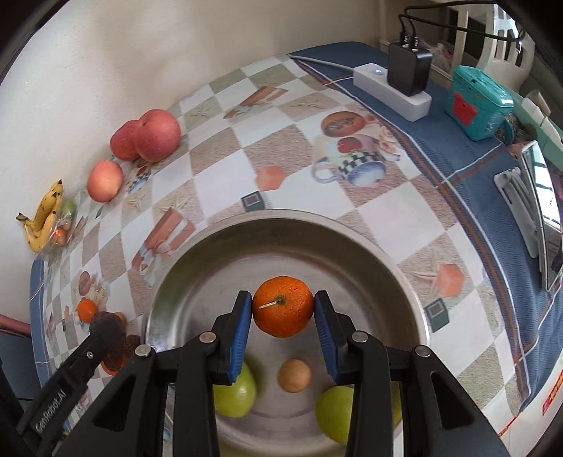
<question>Give the depth of the plug @ column 394, row 88 relative to the camera.</question>
<answer>Approximately 199 mm.</answer>
<question>How do the point at column 244, row 129 and the small tan fruit @ column 294, row 375 compare, which is closer to the camera?</question>
<answer>The small tan fruit @ column 294, row 375.</answer>
<question>I need the actual distance from the point at column 221, row 75 to the small tan fruit @ column 294, row 375, not the on-screen one.</question>
<answer>Approximately 502 mm.</answer>
<question>How far is the point at column 372, row 182 located from the plug @ column 394, row 88?</question>
<answer>Approximately 154 mm.</answer>
<question>What's the camera depth reading for the bowl @ column 282, row 216?</question>
<answer>Approximately 168 mm.</answer>
<question>Pick the nearer of the orange @ column 283, row 306 and the point at column 324, row 137.</question>
<answer>The orange @ column 283, row 306.</answer>
<question>How far is the orange @ column 283, row 306 to the point at column 244, row 129?</question>
<answer>Approximately 228 mm.</answer>
<question>I want the one farther from the camera, the point at column 250, row 83 or the point at column 372, row 182.</question>
<answer>The point at column 250, row 83.</answer>
